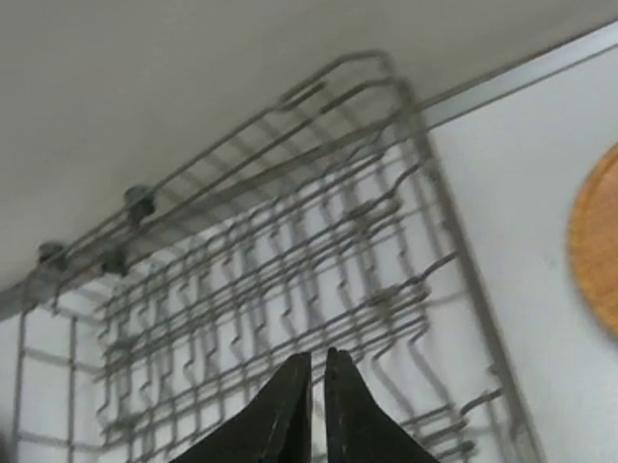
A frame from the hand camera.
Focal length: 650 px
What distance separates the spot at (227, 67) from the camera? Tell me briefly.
The depth of the spot at (227, 67) is 54 centimetres.
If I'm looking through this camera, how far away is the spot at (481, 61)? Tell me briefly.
The estimated depth of the spot at (481, 61) from the camera is 53 centimetres.
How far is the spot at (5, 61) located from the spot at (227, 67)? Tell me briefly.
Between the spot at (5, 61) and the spot at (227, 67), the distance is 17 centimetres.
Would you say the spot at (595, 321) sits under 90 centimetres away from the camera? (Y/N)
Y
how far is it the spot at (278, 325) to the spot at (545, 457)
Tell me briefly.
Measured in 3D, the distance from the spot at (278, 325) to the spot at (545, 457) is 25 centimetres.
